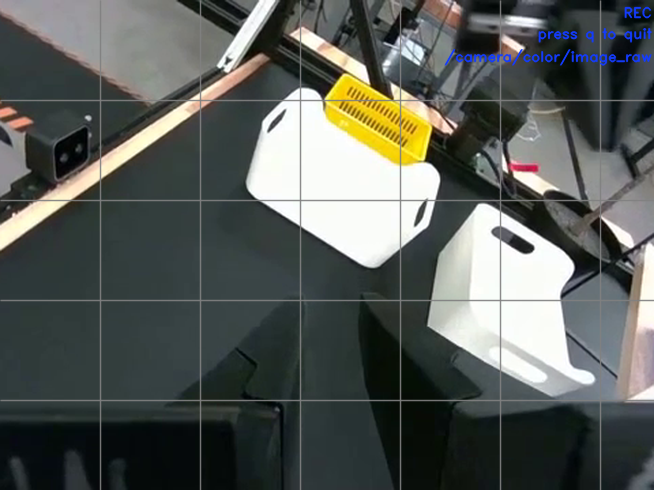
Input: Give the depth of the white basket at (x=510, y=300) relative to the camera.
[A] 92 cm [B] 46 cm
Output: [B] 46 cm
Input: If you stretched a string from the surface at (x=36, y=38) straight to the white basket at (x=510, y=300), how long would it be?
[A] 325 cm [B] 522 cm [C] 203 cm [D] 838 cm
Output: [C] 203 cm
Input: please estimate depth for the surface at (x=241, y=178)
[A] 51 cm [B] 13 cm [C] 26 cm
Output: [A] 51 cm
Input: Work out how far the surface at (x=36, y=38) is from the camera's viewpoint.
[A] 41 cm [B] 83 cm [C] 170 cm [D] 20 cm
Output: [C] 170 cm
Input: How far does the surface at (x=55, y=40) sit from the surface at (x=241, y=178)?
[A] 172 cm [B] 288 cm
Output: [A] 172 cm
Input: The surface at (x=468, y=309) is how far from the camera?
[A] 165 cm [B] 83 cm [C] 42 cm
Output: [C] 42 cm
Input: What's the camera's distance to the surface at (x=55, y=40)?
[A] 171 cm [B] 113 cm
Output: [A] 171 cm
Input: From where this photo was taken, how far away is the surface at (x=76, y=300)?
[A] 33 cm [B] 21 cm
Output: [A] 33 cm
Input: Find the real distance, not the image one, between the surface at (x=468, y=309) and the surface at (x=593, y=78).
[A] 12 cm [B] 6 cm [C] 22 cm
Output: [C] 22 cm
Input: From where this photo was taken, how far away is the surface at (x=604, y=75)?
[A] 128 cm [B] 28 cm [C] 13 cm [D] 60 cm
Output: [B] 28 cm
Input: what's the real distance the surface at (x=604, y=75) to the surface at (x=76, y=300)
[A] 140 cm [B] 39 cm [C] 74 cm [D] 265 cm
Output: [B] 39 cm
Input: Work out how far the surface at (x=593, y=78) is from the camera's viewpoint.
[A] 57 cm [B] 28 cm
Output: [B] 28 cm
